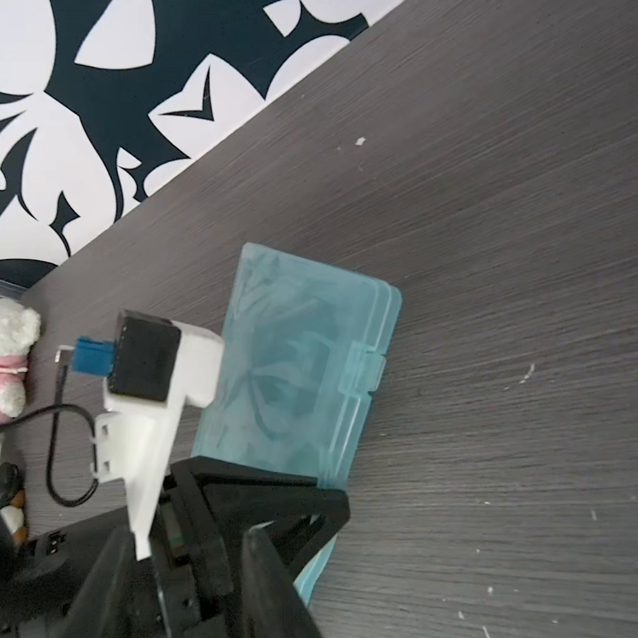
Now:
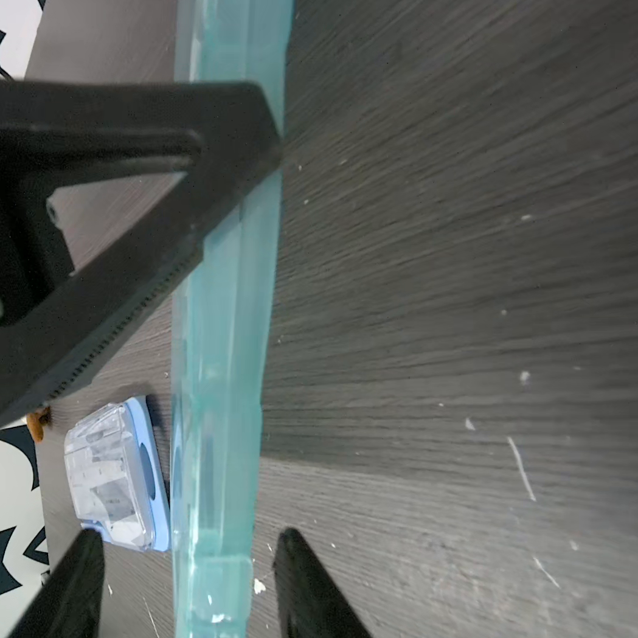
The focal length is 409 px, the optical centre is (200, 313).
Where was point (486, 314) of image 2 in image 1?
[475, 549]
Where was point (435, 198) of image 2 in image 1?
[445, 475]
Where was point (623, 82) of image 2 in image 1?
[533, 455]
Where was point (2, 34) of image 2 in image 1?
[78, 214]
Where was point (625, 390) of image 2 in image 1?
[545, 606]
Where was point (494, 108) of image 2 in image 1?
[476, 441]
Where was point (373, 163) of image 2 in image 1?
[407, 441]
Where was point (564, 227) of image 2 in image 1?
[512, 513]
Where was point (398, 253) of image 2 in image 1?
[422, 499]
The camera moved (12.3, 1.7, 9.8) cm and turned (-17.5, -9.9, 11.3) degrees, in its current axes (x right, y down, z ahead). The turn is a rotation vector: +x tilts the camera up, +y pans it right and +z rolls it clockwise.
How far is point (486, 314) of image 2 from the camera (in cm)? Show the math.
Match in image 1: (475, 549)
Lens distortion: small, but non-square pixels can throw off triangulation
Depth by eye ≈ 12.2 cm
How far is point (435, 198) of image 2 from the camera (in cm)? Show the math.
Match in image 1: (445, 475)
Lens distortion: small, but non-square pixels can throw off triangulation
Depth by eye ≈ 13.2 cm
